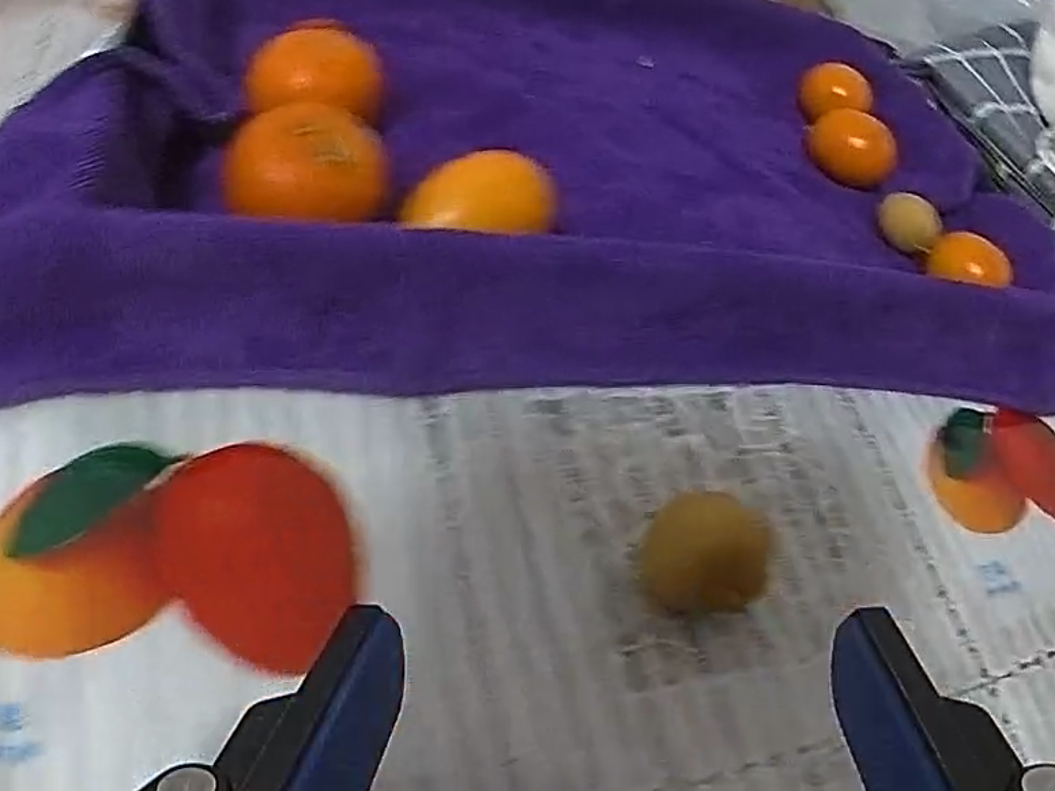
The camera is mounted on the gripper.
| width of the yellow-green fruit at column 703, row 553 | 3 centimeters |
| closer one (the purple towel, the yellow-green fruit at column 703, row 553) | the yellow-green fruit |
| depth to the oval orange fruit at column 302, row 159 | 18 centimeters |
